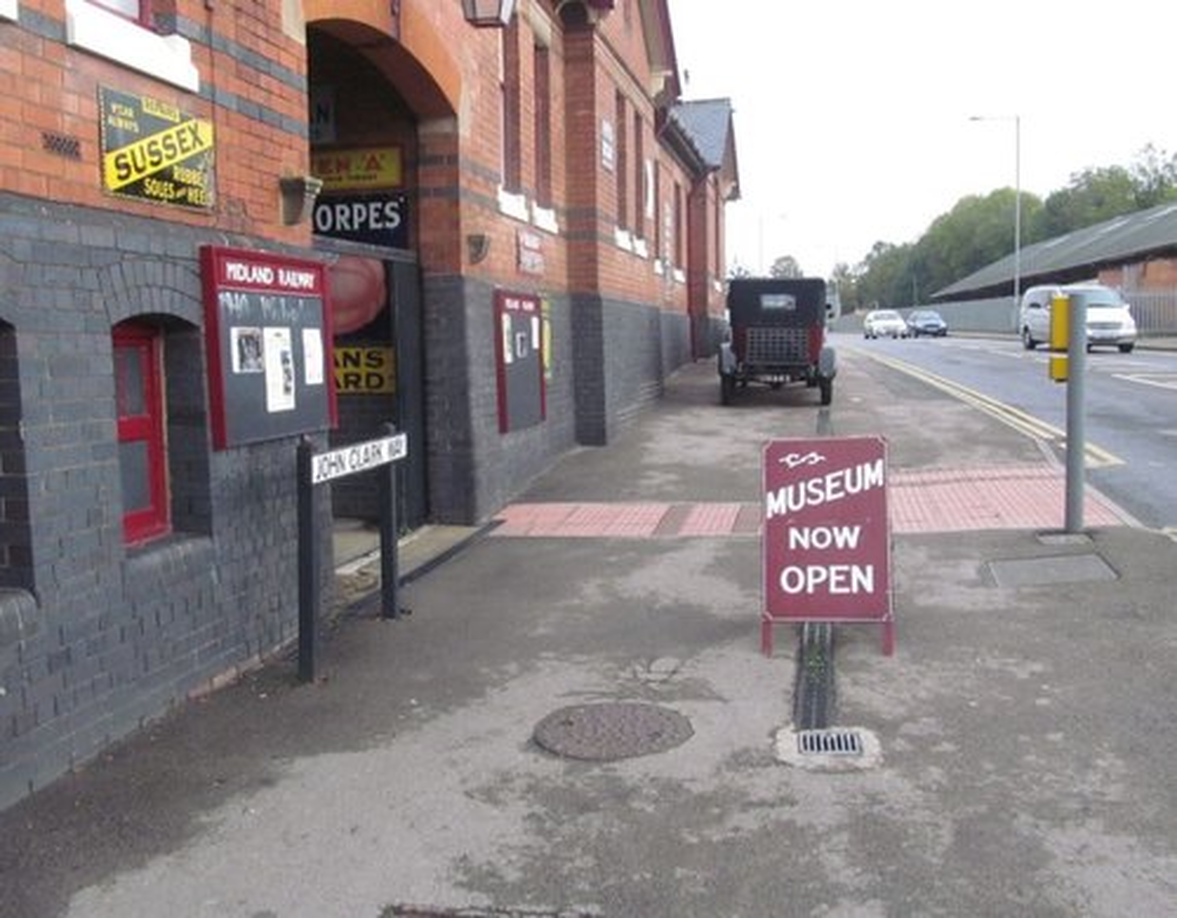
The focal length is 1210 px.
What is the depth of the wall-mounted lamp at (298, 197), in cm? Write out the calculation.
Endpoints: (299, 175), (299, 225)
Actual size ≈ 28.7 cm
Apparent size = 225 - 175 = 50 px
Depth = focal length · actual size / apparent size = 1210 · 28.7 / 50 = 694.5 cm
